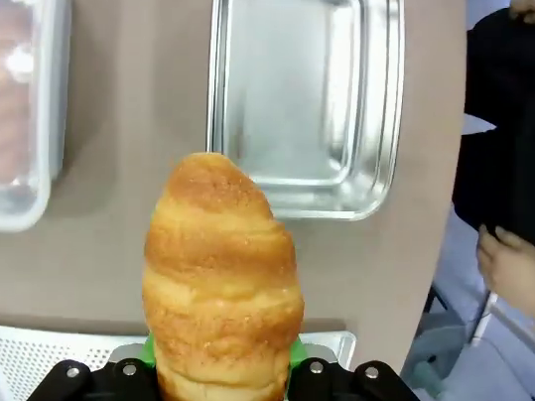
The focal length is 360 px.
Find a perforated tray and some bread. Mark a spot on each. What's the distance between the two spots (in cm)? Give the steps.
Perforated tray: pixel (13, 358), depth ~ 32.3 cm
Bread: pixel (222, 293), depth ~ 9.1 cm
Offset in the image plane ~ 26.1 cm
Depth offset = 32.3 - 9.1 = 23.2 cm
Straight-line distance = sqrt(offset in the image plane**2 + depth offset**2) = sqrt(26.1**2 + 23.2**2) = 34.9 cm
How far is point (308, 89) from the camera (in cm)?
25.9
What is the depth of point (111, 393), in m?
0.09
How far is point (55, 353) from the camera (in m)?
0.32
